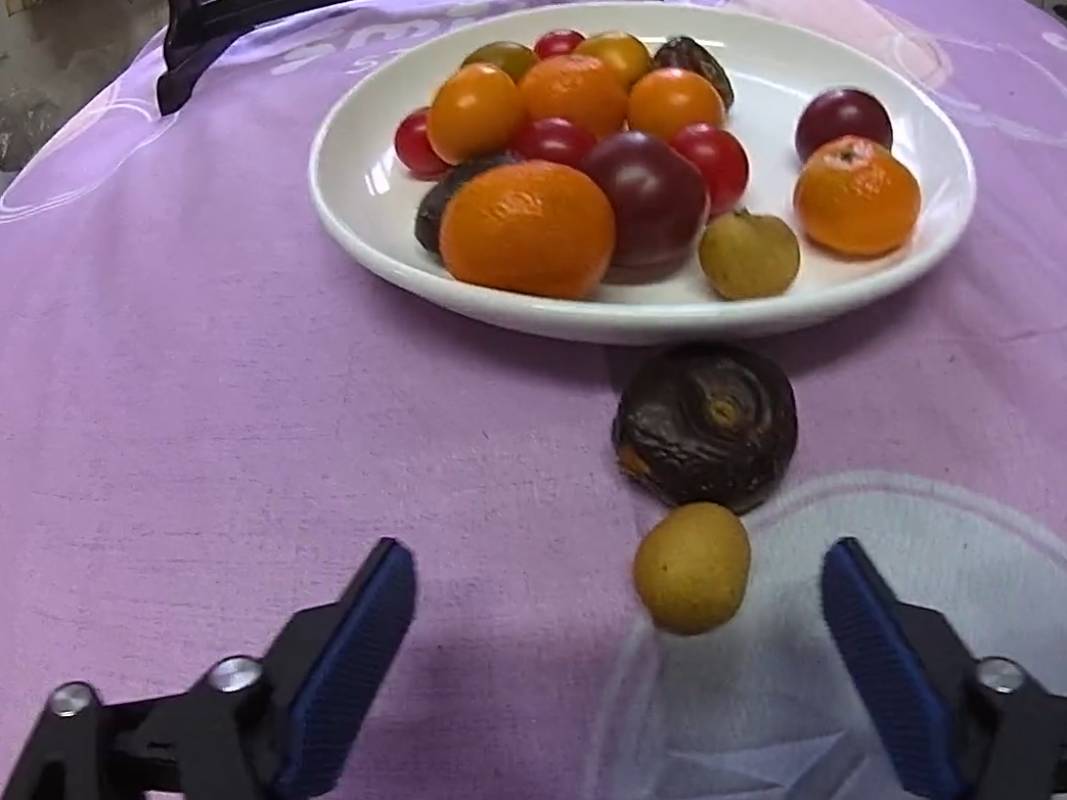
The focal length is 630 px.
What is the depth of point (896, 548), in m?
0.144
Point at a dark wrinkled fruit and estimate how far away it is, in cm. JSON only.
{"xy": [705, 439], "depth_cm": 14.0}
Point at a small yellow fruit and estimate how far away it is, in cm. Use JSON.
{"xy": [691, 567], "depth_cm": 12.3}
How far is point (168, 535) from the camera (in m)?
0.140
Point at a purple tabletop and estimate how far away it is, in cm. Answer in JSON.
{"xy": [166, 450], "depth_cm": 15.7}
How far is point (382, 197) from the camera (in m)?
0.216
